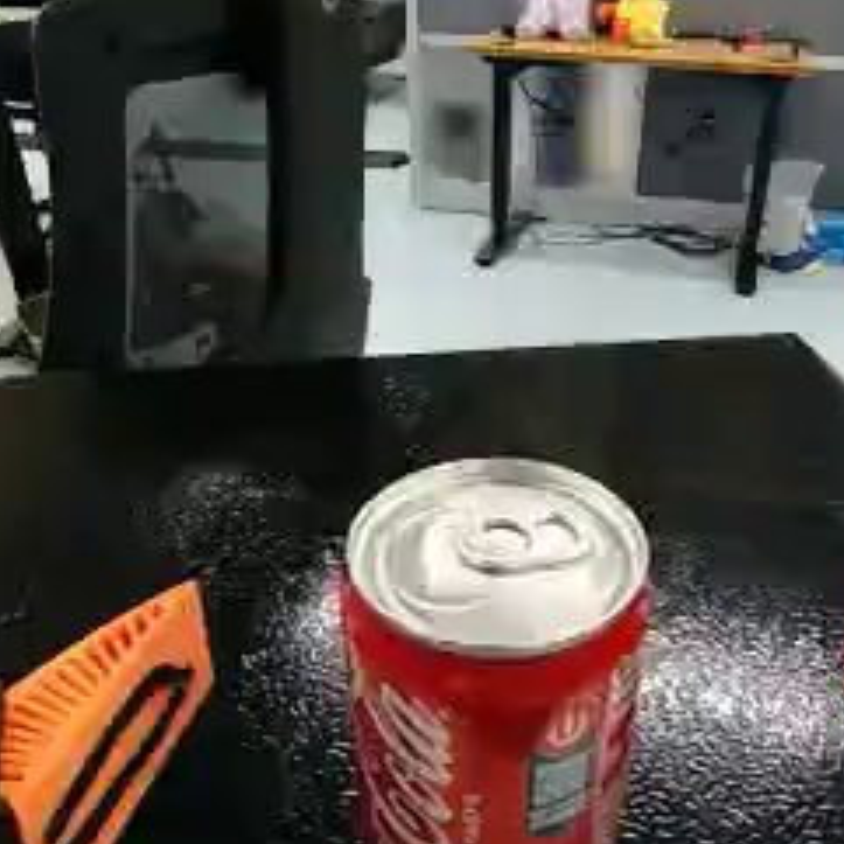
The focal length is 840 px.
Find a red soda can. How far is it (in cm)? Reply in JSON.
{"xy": [495, 775], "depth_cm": 14.5}
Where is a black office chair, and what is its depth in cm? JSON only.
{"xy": [208, 162], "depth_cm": 56.7}
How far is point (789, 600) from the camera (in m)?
0.296
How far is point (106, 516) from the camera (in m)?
0.322
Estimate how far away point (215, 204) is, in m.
0.582
